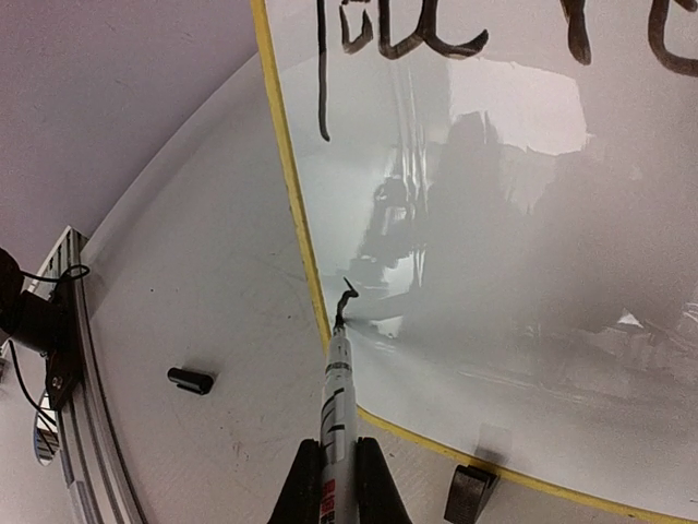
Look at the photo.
the surface at (59, 311) depth (from camera) - 36 centimeters
marker (x, y) - (336, 382)
measured depth of the small black cap - 23 centimeters
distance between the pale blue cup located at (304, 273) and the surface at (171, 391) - not found
